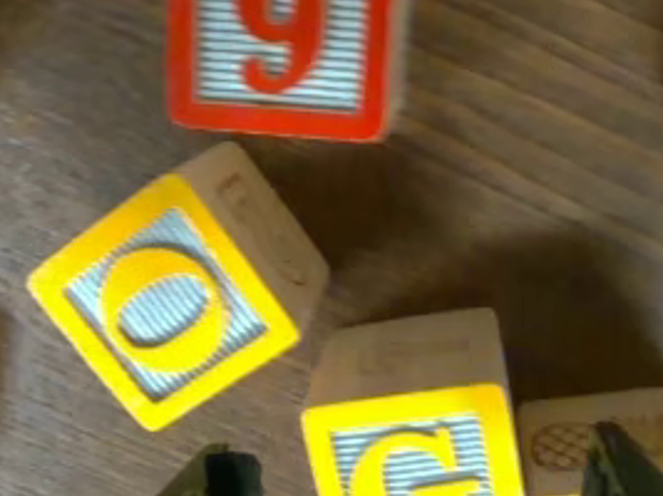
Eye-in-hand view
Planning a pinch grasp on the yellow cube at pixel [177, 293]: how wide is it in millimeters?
For the yellow cube at pixel [177, 293], the width is 39 mm.
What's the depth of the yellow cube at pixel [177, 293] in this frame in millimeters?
In camera coordinates, the yellow cube at pixel [177, 293] has a depth of 117 mm.
